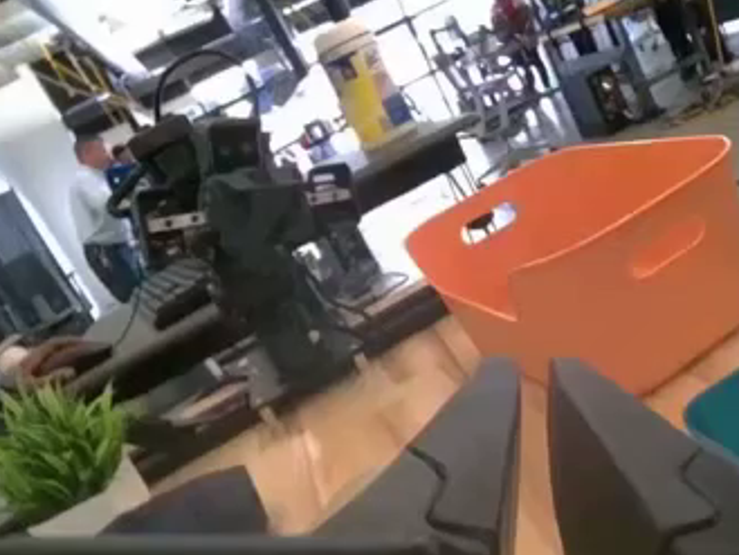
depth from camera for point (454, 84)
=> 516.5 cm
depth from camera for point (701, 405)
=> 30.3 cm
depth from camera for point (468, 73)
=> 511.2 cm
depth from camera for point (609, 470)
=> 7.6 cm
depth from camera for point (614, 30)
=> 502.7 cm
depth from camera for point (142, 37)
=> 508.0 cm
